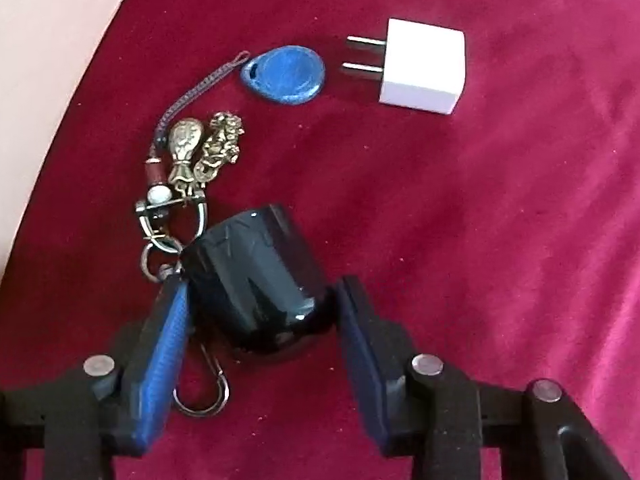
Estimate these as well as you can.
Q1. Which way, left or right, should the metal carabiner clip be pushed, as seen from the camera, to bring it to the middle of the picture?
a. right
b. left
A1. a.

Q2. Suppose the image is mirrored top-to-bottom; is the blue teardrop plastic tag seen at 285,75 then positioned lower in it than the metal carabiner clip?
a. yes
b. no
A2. a.

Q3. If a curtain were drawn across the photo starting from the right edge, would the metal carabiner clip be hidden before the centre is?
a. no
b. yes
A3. a.

